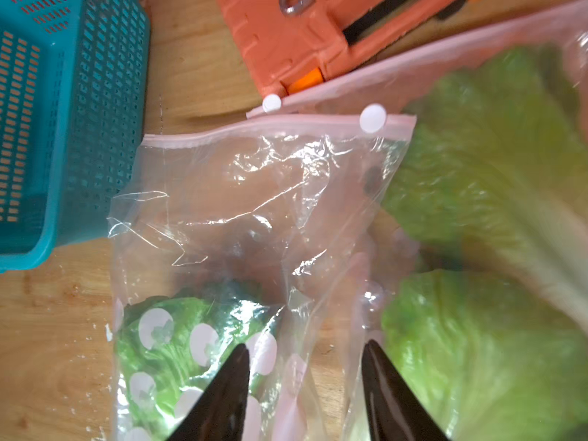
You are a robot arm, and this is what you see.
Operator: Which has the larger depth value, the pink zip strip at 267,129 or the spot at pixel 440,148?
Robot: pink zip strip at 267,129
Operator: I need to know which of the spot at pixel 461,427 and the spot at pixel 124,110 is farther from the camera.
Robot: spot at pixel 124,110
Operator: If I'm looking through this camera, how far away is the spot at pixel 478,311? Answer in centimetres.
Robot: 12.6
Operator: Looking at this photo, what's the depth of the spot at pixel 206,41? Answer in centimetres.
Robot: 32.3
Operator: Judging from the image, how far is the spot at pixel 440,148 from the spot at pixel 206,41? Answer in centimetres.
Robot: 32.1
